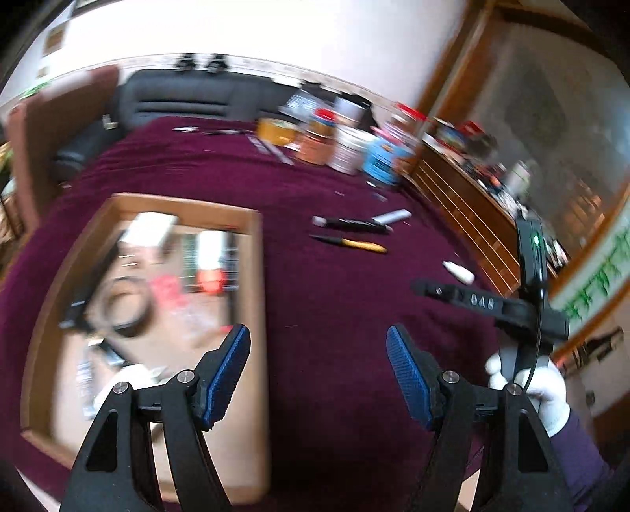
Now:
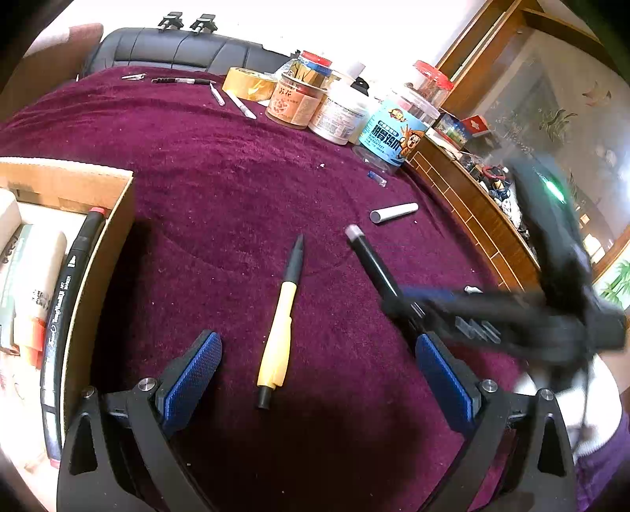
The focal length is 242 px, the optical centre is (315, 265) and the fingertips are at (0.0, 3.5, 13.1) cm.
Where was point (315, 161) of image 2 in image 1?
[336, 191]
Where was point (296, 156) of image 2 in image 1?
[323, 189]
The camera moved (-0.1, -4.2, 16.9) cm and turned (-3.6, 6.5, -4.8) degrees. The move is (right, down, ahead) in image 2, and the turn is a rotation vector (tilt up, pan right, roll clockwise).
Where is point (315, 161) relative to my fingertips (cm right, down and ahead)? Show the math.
In image 1: (336, 191)
Lens distortion: too large to triangulate
Depth by eye ≈ 30.5 cm
Right of the camera ≈ 0.0 cm
Down from the camera ≈ -14.0 cm
Offset = (right, down, depth) − fingertips = (0.0, -14.0, 30.5) − (0.0, 3.5, 13.1) = (0.0, -17.5, 17.4) cm
Is that point where the fingertips would close? no
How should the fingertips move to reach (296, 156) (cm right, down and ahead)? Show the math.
In image 1: (323, 189)
Lens distortion: too large to triangulate
Depth by eye ≈ 28.7 cm
Right of the camera ≈ -2.5 cm
Down from the camera ≈ -14.0 cm
Offset = (right, down, depth) − fingertips = (-2.5, -14.0, 28.7) − (0.0, 3.5, 13.1) = (-2.5, -17.5, 15.6) cm
Is that point where the fingertips would close? no
